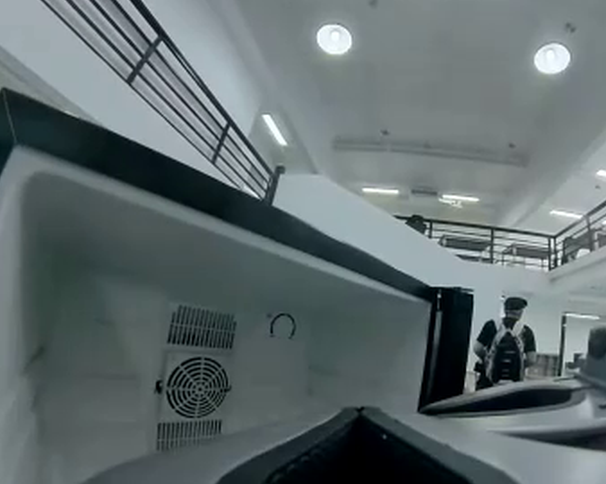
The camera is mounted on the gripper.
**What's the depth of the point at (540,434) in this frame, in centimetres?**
6.9

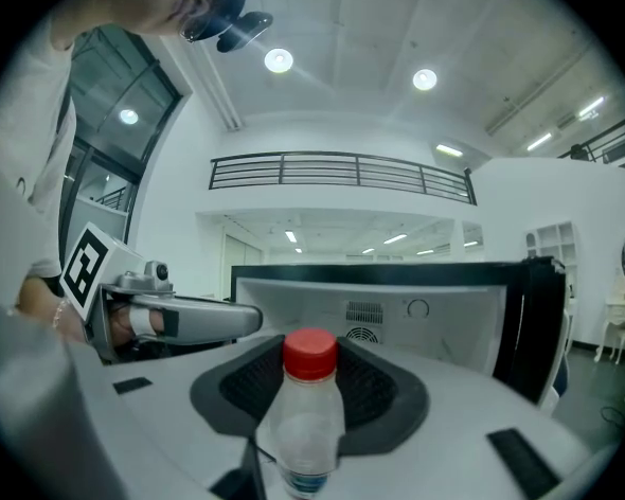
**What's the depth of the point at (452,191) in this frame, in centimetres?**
312.6

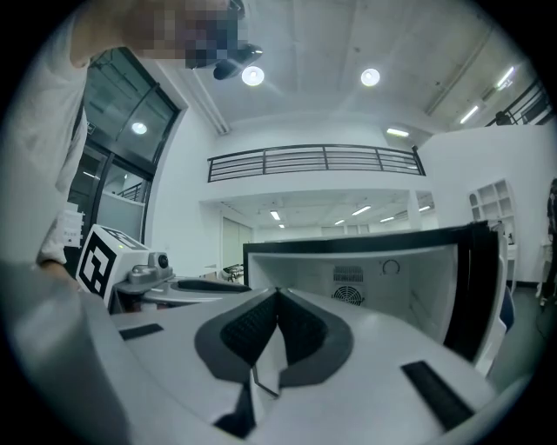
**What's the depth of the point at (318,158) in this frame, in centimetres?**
302.7

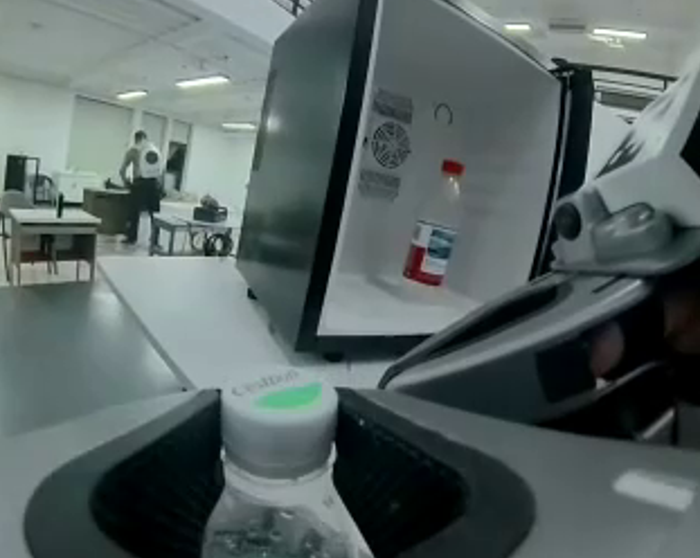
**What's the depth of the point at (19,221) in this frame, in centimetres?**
155.4

